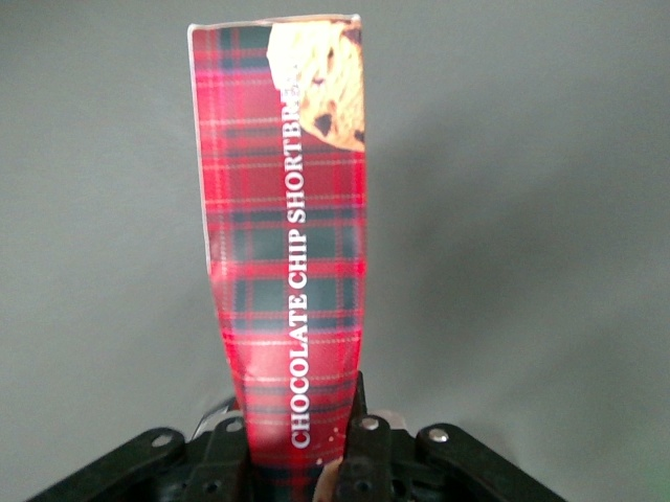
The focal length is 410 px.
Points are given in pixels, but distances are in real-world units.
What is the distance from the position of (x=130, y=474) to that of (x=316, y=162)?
8.7 centimetres

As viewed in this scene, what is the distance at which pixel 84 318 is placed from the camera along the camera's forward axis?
34.4 cm

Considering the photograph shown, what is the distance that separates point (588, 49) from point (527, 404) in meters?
0.294

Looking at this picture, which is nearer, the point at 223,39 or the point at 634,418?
the point at 223,39

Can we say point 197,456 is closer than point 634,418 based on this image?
Yes

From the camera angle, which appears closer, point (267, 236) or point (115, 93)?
point (267, 236)

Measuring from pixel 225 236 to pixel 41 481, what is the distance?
428mm

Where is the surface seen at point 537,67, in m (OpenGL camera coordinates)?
(0.151, 0.143, -0.305)

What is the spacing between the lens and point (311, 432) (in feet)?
0.344

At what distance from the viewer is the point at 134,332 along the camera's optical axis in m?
0.347

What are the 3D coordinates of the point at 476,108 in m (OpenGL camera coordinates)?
(0.106, 0.114, -0.310)

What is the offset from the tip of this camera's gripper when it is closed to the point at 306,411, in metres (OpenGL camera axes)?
(0.004, 0.012, 0.059)

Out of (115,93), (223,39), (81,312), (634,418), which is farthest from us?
(634,418)

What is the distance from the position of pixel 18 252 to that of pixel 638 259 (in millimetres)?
512

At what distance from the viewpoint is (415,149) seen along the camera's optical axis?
31.6 centimetres

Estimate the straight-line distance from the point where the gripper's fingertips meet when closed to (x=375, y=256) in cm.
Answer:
18.3

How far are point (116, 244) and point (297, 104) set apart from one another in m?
0.294

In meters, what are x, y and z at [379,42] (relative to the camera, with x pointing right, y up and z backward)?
(0.031, 0.160, -0.301)

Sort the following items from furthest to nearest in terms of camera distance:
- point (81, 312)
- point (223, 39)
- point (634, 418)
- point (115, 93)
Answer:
point (634, 418) → point (81, 312) → point (115, 93) → point (223, 39)

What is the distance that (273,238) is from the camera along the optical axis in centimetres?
9.9

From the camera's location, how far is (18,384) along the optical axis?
1.168 feet

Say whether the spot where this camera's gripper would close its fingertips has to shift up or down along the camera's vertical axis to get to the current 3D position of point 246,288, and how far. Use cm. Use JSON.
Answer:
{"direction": "up", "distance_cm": 4.5}

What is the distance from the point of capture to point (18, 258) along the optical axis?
33.3cm

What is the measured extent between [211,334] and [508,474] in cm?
29.5

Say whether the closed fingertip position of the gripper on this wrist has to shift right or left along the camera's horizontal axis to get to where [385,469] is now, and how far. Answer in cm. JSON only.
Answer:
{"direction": "right", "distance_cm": 2.3}

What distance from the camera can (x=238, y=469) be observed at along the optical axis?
0.092m

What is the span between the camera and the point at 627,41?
30.1 cm
